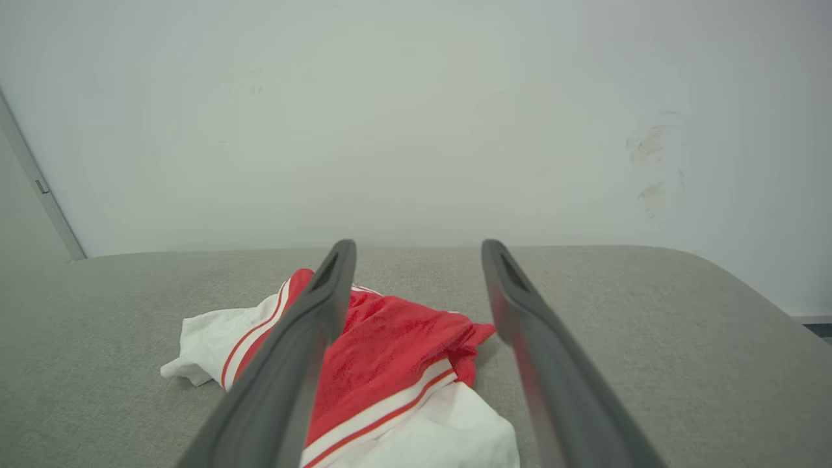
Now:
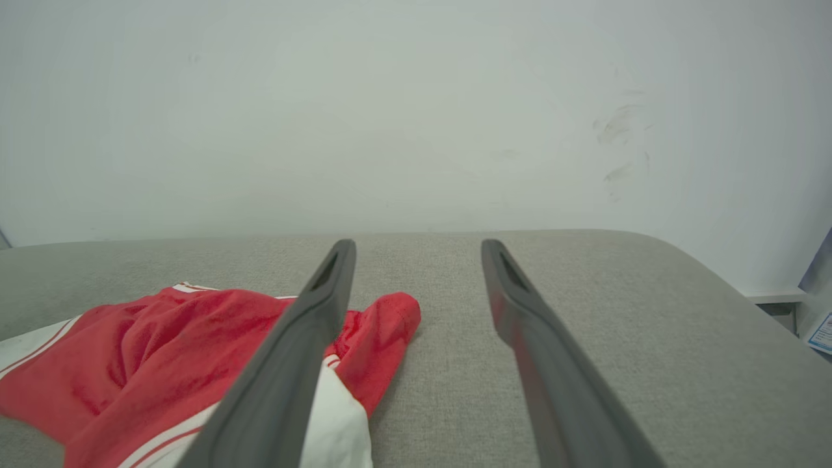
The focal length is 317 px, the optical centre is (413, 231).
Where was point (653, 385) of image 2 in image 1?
[688, 385]
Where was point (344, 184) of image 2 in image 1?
[387, 203]
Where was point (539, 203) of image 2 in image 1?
[573, 220]
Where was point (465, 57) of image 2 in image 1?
[501, 85]
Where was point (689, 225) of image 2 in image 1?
[729, 242]
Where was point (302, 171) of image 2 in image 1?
[349, 191]
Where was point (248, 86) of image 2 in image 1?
[305, 115]
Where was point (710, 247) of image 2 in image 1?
[751, 264]
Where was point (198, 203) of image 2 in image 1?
[255, 219]
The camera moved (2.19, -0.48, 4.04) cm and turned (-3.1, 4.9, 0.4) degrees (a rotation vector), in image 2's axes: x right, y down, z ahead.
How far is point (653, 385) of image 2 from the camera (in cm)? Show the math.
In image 1: (688, 385)
Lens distortion: too large to triangulate
Depth ≈ 22.0 cm
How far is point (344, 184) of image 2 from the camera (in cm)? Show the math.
In image 1: (387, 203)
Lens distortion: small
With the camera's turn undone = (387, 203) rotated by (3.1, -4.9, -0.4) degrees = (359, 185)
Shift in x = 359 − 344 = 15 px
Pixels from centre = 359 − 413 = -54 px
Depth = (focal length × move right − pixels from centre × move ahead) ÷ shift = (317 × 2.19 − (-54) × 4.04) ÷ 15 = (694.23 − (-218.16)) ÷ 15 = 912.39 ÷ 15 = 60.8 cm
